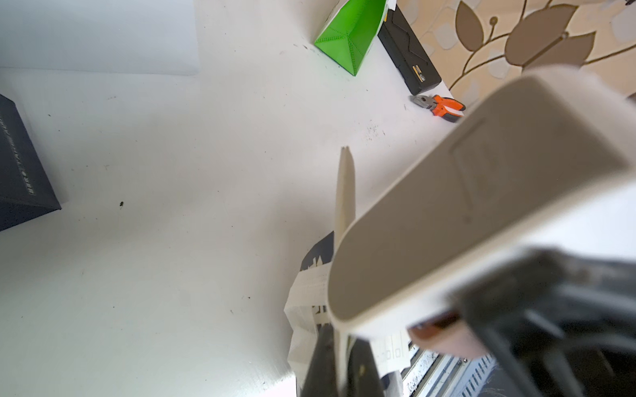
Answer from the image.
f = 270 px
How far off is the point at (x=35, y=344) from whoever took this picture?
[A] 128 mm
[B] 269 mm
[B] 269 mm
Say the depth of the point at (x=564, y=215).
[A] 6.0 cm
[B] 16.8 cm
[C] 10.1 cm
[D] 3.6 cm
[D] 3.6 cm
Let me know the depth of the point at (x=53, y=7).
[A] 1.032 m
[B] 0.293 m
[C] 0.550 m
[B] 0.293 m
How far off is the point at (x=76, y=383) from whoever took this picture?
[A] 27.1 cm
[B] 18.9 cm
[A] 27.1 cm
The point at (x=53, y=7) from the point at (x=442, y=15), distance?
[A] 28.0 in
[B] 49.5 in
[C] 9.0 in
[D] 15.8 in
[A] 28.0 in
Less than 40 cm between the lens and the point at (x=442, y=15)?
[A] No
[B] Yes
[A] No
